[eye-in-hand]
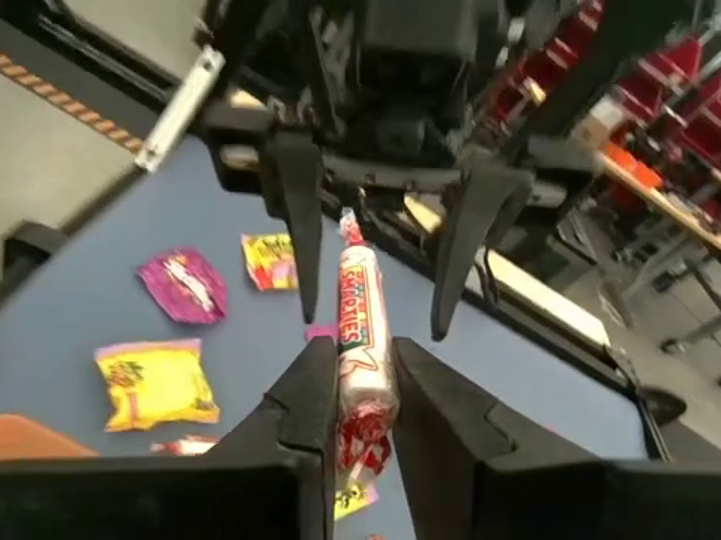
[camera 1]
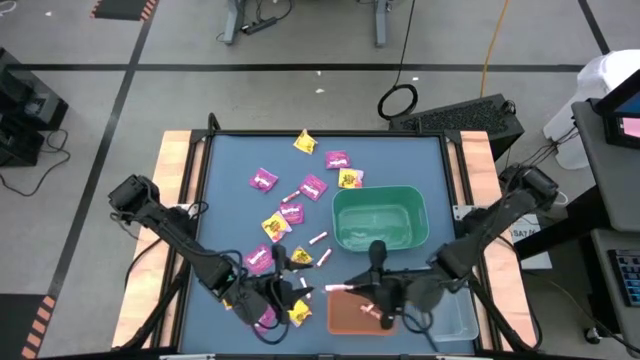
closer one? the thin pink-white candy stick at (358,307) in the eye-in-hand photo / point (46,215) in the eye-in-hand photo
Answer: The thin pink-white candy stick at (358,307) in the eye-in-hand photo.
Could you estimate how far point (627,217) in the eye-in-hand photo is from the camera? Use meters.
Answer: Approximately 4.505 m.
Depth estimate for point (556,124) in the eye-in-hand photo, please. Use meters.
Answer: Approximately 0.528 m.
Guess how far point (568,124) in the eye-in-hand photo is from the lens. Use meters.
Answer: Approximately 0.525 m.
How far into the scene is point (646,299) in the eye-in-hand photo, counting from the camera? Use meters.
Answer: Approximately 3.873 m.
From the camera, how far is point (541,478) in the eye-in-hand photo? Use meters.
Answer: Approximately 0.048 m.
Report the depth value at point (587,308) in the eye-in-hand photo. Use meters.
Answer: Approximately 3.197 m.
